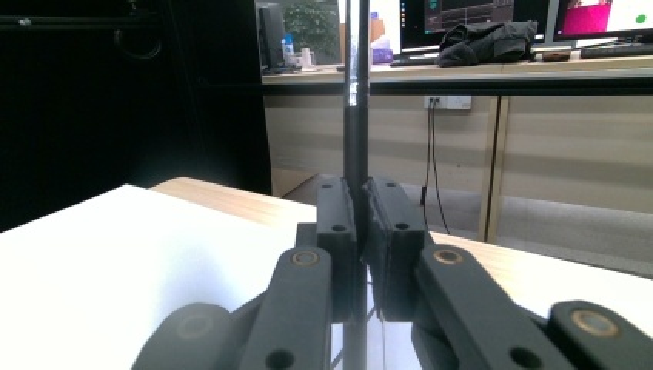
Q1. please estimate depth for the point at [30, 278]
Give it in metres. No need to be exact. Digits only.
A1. 0.4

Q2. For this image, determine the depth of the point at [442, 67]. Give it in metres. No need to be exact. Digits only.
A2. 1.3

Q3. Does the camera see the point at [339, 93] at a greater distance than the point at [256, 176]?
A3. no

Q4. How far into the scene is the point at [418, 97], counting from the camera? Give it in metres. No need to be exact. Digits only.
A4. 1.3

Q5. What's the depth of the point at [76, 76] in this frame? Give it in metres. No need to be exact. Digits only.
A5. 1.2

